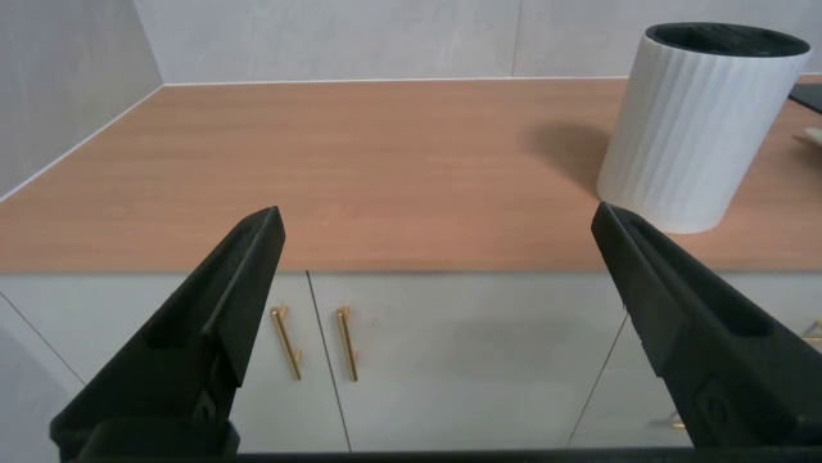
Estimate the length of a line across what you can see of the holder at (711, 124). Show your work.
Real size ≈ 14.5 cm
Endpoints: (628, 82), (758, 148)
Size in pixels = √((758 − 628)² + (148 − 82)²) = 146 px
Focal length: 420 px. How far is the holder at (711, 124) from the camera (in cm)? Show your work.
Depth = focal length × real size / size in pixels = 420 × 14.5 / 146 = 41.7 cm
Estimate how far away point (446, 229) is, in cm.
50.0
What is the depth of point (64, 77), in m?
0.680
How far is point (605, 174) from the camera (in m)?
0.532
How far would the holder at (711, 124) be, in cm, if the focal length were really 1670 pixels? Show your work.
Depth = focal length × real size / size in pixels = 1670 × 14.5 / 146 = 165.9 cm
